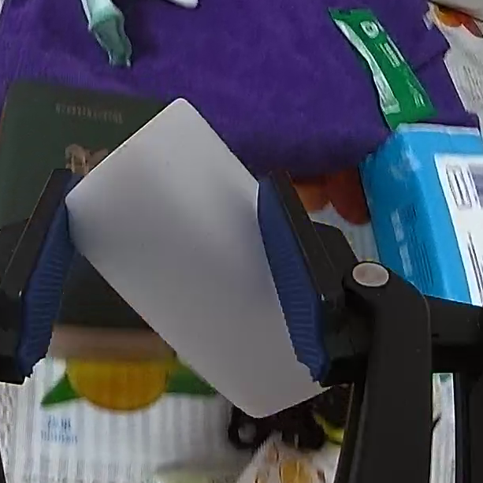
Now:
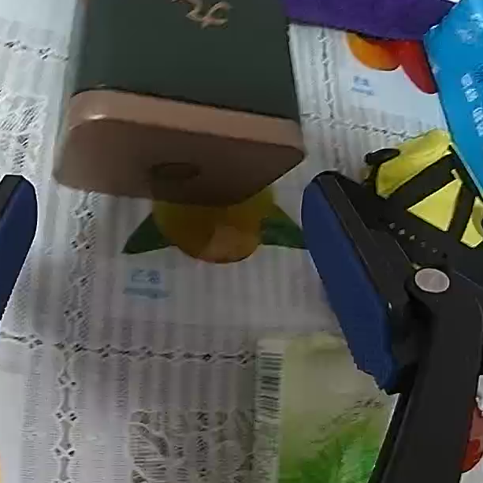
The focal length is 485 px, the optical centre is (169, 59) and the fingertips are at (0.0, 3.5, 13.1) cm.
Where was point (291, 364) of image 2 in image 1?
out of view
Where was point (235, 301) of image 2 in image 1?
[137, 442]
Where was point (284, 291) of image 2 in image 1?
[184, 434]
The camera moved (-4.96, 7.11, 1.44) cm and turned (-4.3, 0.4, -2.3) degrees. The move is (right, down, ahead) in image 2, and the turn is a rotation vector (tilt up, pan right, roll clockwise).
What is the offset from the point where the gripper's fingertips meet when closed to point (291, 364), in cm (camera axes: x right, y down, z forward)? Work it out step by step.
Same point in image 1: out of view, so can't triangulate
Estimated depth ≈ 14.1 cm
Right of the camera ≈ 4.2 cm
Down from the camera ≈ 10.6 cm
Offset = (right, down, depth) - fingertips = (4.2, 10.6, 14.1) - (0.0, 3.5, 13.1) = (4.2, 7.1, 1.0) cm
Is that point where the fingertips would close? no
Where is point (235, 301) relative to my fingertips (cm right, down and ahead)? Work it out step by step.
Same point in image 1: (137, 442)
Lens distortion: too large to triangulate
Estimated depth ≈ 17.7 cm
Right of the camera ≈ 2.7 cm
Down from the camera ≈ 9.7 cm
Offset = (right, down, depth) - fingertips = (2.7, 9.7, 17.7) - (0.0, 3.5, 13.1) = (2.7, 6.2, 4.6) cm
Is that point where the fingertips would close? no
